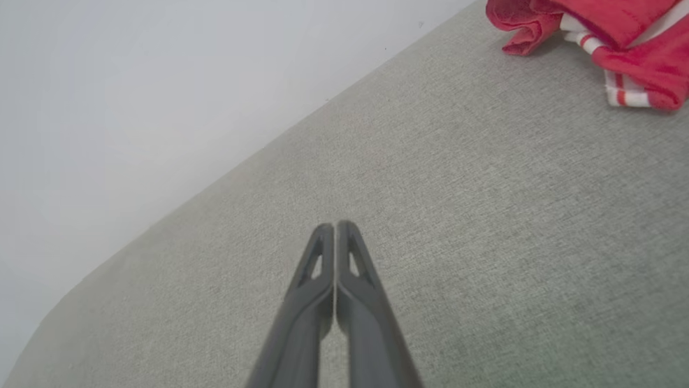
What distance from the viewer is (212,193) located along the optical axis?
1.383 ft

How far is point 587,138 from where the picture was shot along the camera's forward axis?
0.176 m

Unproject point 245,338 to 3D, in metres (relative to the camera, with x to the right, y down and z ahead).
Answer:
(-0.065, 0.095, 0.227)

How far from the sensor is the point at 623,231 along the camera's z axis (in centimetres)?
14.4

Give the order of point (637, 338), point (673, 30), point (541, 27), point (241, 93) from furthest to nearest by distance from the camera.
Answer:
point (241, 93) → point (541, 27) → point (673, 30) → point (637, 338)

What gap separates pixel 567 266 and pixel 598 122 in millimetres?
81

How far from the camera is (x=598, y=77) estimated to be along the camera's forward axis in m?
0.195

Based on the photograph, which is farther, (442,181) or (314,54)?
(314,54)

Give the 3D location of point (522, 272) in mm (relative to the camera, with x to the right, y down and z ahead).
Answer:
(79, 35, 158)

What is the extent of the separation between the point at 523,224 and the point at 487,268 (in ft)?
0.091

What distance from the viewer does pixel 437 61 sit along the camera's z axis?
1.028 feet

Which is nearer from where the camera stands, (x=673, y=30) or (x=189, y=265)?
(x=673, y=30)

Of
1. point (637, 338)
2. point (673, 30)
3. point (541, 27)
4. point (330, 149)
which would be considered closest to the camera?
point (637, 338)

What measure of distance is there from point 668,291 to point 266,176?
308 mm

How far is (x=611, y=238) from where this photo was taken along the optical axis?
0.146 m

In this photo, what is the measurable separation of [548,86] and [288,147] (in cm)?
24.5

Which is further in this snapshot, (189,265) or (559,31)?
(189,265)

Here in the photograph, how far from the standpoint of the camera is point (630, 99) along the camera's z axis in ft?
0.543

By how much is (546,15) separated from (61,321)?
2.223 feet

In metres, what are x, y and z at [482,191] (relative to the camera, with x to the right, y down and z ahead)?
(0.076, -0.002, 0.193)

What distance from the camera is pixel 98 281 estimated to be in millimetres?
491

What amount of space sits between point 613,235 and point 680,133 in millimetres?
57

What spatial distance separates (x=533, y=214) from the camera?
17.0cm
